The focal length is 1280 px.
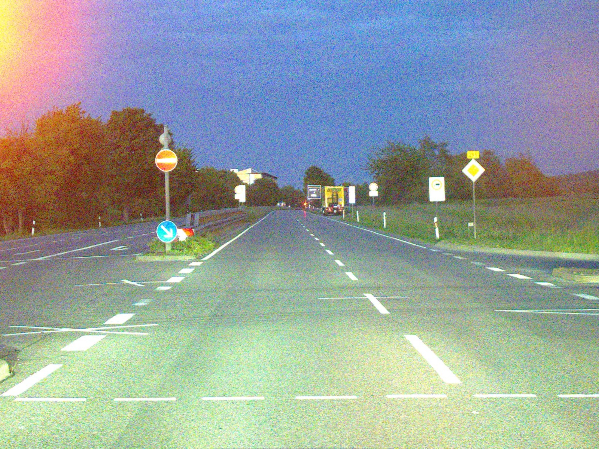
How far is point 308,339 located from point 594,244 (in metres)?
24.5

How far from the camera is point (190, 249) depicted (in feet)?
120

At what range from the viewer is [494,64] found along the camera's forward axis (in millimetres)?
45562

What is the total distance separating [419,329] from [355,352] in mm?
2604

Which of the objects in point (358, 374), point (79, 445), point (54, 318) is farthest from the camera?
point (54, 318)

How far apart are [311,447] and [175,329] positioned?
303 inches

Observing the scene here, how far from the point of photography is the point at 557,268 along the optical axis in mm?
30766

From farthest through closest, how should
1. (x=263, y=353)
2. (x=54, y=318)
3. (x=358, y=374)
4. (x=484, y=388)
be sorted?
(x=54, y=318) > (x=263, y=353) > (x=358, y=374) > (x=484, y=388)

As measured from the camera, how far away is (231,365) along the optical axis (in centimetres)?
1205

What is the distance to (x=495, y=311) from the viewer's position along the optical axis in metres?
18.6

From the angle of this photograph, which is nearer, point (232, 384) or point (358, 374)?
point (232, 384)

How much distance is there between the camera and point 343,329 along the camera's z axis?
15.7 m

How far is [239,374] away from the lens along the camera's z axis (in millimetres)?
11558

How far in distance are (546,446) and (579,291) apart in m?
15.0

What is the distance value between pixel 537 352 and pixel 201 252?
2158cm

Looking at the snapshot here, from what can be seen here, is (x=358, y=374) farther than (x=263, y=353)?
No

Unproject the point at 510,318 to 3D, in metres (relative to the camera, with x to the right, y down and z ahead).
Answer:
(2.83, 1.25, 17.24)

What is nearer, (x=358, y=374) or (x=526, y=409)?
(x=526, y=409)

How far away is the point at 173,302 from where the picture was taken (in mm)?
19943

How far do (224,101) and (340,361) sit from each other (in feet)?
75.8

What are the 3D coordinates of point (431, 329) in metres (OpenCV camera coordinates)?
(1.61, 1.27, 15.62)

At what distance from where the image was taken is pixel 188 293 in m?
21.7

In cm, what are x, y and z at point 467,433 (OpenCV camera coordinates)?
(111, 138, 851)
